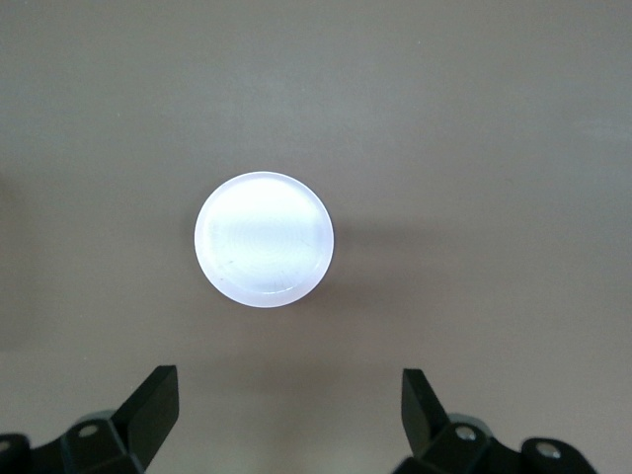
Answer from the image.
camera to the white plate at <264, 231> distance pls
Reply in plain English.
From the lens, the white plate at <264, 231> is about 52.3 cm away.
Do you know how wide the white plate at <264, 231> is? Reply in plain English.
The breadth of the white plate at <264, 231> is about 18.4 cm.
